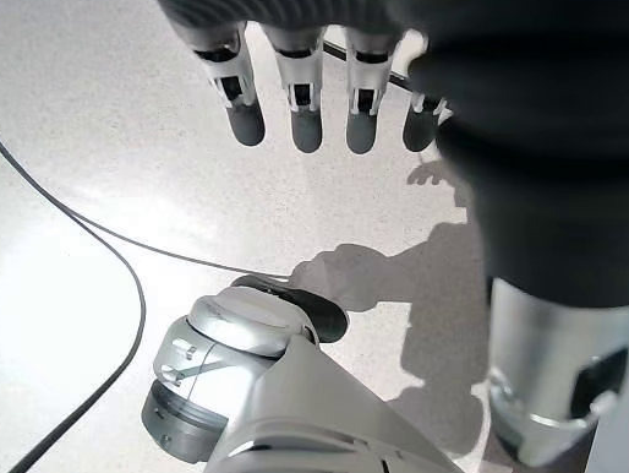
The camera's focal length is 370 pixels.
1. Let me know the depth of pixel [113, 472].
0.566m.
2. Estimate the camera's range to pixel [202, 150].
0.624m.
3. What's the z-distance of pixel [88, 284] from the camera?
0.589m.
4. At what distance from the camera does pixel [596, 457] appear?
0.532m.
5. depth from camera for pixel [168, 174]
0.616m.
